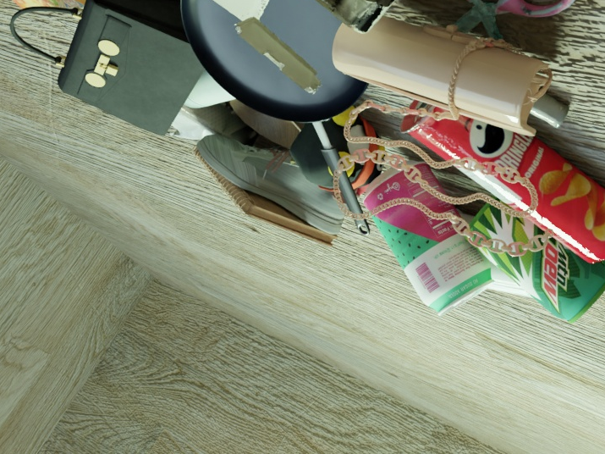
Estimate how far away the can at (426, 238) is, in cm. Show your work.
Edges: (387, 169), (466, 301)
Real span ≈ 17.5 cm
Apparent span = sqrt((466 - 387)^2 + (301 - 169)^2) = 154 px
Focal length ≈ 780 px
Depth = focal length * real span / apparent span = 780 * 17.5 / 154 = 88.6 cm
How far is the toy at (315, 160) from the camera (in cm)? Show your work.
Edges: (289, 148), (372, 148)
Real span ≈ 9.8 cm
Apparent span = 372 - 289 = 83 px
Depth = focal length * real span / apparent span = 780 * 9.8 / 83 = 92.1 cm
